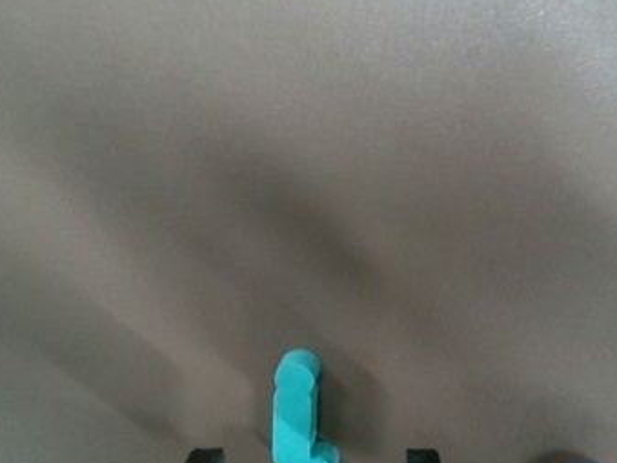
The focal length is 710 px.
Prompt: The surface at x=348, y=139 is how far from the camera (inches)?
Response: 5.9 inches

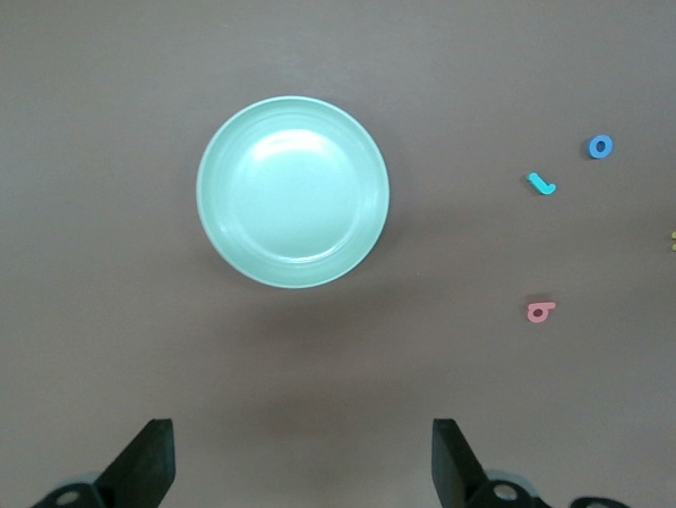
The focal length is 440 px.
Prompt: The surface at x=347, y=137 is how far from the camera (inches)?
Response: 18.0 inches

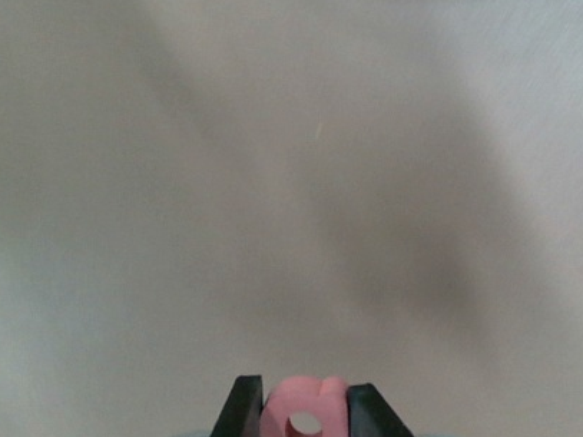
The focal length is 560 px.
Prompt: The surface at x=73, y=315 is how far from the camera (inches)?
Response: 11.5 inches

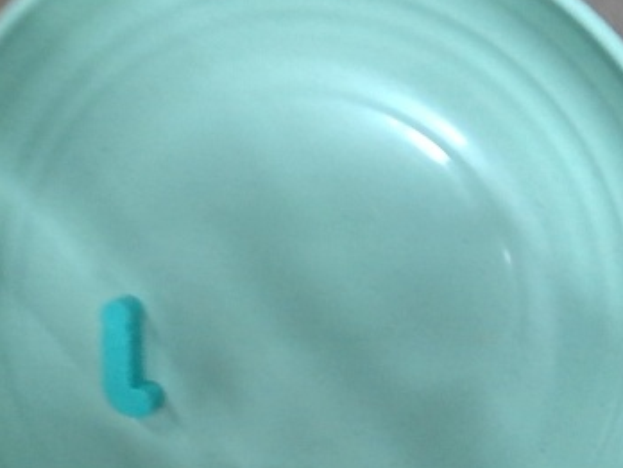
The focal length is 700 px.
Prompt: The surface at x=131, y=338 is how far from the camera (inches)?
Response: 7.2 inches

